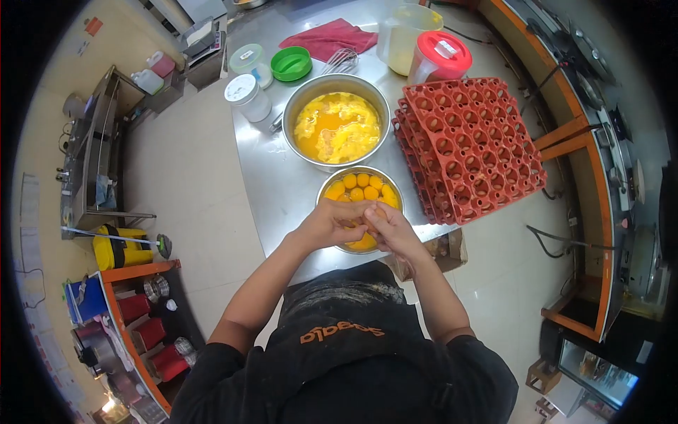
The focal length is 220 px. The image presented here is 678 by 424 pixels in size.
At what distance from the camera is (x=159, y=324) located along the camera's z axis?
128.2 centimetres

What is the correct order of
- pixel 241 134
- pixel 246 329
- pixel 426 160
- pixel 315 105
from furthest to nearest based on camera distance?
pixel 241 134 → pixel 315 105 → pixel 426 160 → pixel 246 329

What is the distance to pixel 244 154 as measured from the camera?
567 mm

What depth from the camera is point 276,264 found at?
0.350 metres

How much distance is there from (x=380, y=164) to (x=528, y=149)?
1.295 ft

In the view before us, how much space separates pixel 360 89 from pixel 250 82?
0.278 metres

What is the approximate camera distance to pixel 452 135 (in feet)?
1.158

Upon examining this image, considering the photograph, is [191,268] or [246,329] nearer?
[246,329]

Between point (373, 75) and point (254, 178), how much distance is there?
1.600 feet

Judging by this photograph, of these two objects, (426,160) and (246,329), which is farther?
(426,160)

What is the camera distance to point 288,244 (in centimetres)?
35.6

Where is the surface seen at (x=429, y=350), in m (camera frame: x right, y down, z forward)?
(0.104, 0.166, 0.215)

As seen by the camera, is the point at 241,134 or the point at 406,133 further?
the point at 241,134

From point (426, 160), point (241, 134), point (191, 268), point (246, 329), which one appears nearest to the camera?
point (246, 329)

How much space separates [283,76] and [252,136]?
213 millimetres

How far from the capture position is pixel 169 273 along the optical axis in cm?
144.5

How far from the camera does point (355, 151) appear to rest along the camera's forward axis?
1.620 ft

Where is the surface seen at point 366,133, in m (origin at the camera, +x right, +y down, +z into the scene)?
(0.052, -0.198, 0.500)

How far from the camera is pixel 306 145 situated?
0.498 meters

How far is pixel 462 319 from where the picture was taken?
1.125 feet

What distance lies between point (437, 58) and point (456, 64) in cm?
4.3

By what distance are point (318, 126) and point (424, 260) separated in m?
0.387

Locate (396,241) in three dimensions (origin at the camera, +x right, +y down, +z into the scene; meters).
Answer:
(0.089, 0.045, 0.366)
